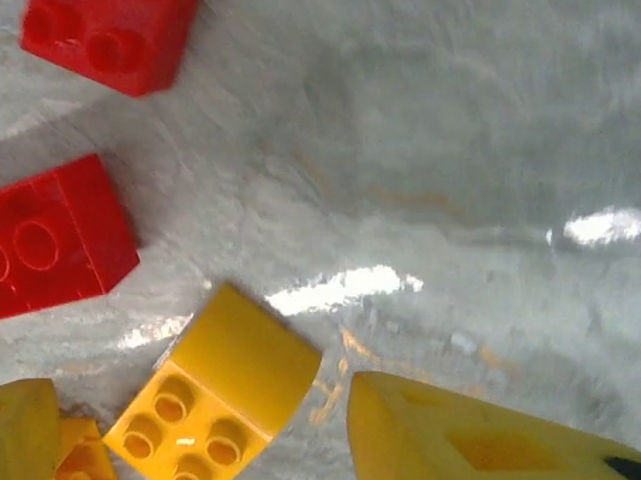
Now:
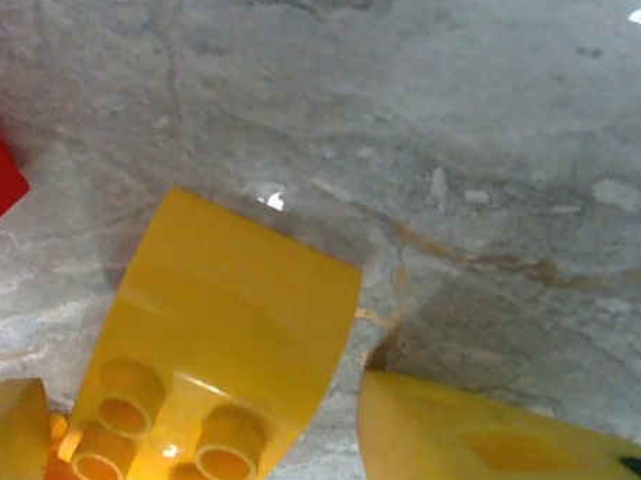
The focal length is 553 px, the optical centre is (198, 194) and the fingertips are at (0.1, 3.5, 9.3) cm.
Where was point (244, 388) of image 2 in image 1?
[242, 409]
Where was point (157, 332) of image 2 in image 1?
[200, 363]
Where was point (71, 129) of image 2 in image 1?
[173, 235]
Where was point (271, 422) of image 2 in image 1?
[253, 434]
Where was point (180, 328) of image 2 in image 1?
[214, 364]
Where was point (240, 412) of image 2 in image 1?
[238, 423]
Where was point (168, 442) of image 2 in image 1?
[187, 434]
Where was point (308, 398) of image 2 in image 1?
[278, 424]
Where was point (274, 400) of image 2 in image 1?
[258, 420]
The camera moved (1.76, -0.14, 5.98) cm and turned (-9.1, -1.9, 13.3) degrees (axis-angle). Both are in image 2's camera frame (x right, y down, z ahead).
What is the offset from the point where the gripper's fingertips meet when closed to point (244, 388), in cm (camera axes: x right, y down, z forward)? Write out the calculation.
In image 1: (242, 409)
Lens distortion: small
Without the rotation = (242, 409) rotated by (9.1, 1.9, -13.3) degrees = (294, 297)
Shift in y = 297 - 388 = -91 px
Pixels from centre = 297 - 194 = 103 px
Depth = (focal length * move down - pixels from centre * move ahead) / shift = (553 * (-0.14) - 103 * 5.98) / (-91) = (-77.42 - 615.94) / (-91) = -693.36 / (-91) = 7.6 cm
Right of the camera = (x - centre x) * depth / focal length = (244 - 198) * 7.6 / 553 = 0.6 cm
Down from the camera = (y - centre y) * depth / focal length = (388 - 194) * 7.6 / 553 = 2.7 cm
From the fingertips = (right, down, depth) - fingertips = (0.6, 2.7, 7.6) - (0.1, 3.5, 9.3) = (0.5, -0.8, -1.7) cm
Would closing now pinch that exact spot? maybe
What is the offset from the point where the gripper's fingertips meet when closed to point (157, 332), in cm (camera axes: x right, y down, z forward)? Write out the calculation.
In image 1: (200, 363)
Lens distortion: small
Without the rotation = (200, 363) rotated by (9.1, 1.9, -13.3) degrees = (245, 265)
Shift in x = 245 - 157 = 88 px
Pixels from centre = 245 - 198 = 47 px
Depth = (focal length * move right - pixels from centre * move ahead) / shift = (553 * 1.76 - 47 * 5.98) / 88 = (973.28 - 281.06) / 88 = 692.22 / 88 = 7.9 cm
Right of the camera = (x - centre x) * depth / focal length = (157 - 198) * 7.9 / 553 = -0.6 cm
Down from the camera = (y - centre y) * depth / focal length = (332 - 194) * 7.9 / 553 = 2.0 cm
From the fingertips = (right, down, depth) - fingertips = (-0.6, 2.0, 7.9) - (0.1, 3.5, 9.3) = (-0.7, -1.5, -1.4) cm
Would closing now pinch that exact spot? no
